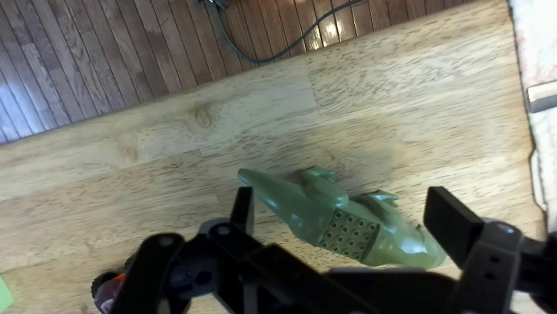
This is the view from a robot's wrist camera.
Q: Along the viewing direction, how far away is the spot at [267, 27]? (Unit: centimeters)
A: 106.3cm
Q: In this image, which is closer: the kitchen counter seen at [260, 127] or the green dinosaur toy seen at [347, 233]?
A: the green dinosaur toy
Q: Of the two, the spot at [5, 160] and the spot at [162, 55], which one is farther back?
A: the spot at [162, 55]
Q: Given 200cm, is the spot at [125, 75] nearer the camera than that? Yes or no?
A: yes
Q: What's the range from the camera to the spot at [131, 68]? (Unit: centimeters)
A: 114.4cm
